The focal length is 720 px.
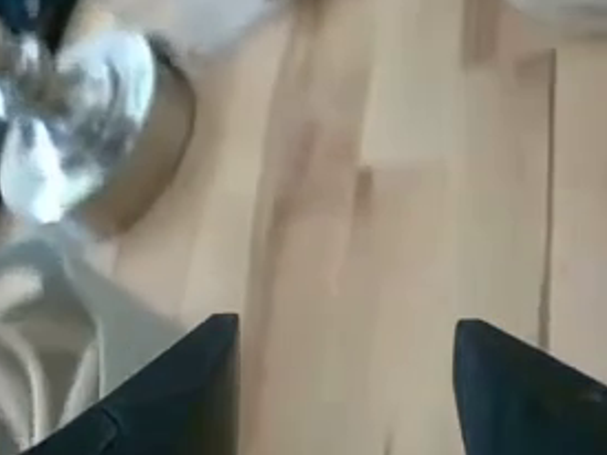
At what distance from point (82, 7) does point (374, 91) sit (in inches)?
11.24

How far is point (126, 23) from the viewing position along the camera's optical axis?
0.483 meters

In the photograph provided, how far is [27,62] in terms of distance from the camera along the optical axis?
36.5cm

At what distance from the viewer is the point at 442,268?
291mm

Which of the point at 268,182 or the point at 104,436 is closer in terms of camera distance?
the point at 104,436

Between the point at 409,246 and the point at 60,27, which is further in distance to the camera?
the point at 60,27

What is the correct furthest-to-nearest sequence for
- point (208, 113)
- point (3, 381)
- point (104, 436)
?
1. point (208, 113)
2. point (3, 381)
3. point (104, 436)

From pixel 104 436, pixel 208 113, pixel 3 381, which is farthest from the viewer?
pixel 208 113

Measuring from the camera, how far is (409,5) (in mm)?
360

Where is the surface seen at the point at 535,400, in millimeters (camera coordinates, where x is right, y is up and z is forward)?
(25, -19, 78)

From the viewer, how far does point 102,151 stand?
38.0cm

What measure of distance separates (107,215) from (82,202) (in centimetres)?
1.6

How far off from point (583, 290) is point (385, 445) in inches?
3.66

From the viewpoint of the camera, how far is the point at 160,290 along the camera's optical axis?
368 millimetres

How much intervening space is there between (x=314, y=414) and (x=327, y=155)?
0.406 feet

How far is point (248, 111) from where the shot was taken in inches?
15.29

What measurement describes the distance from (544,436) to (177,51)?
0.385 meters

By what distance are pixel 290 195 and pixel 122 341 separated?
109 mm

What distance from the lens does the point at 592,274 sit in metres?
0.260

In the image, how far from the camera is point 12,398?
288mm

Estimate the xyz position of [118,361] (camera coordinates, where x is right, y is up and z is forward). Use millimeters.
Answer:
(-74, -53, 283)

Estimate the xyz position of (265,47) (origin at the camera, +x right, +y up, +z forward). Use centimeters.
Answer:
(-2.2, 10.2, 40.4)
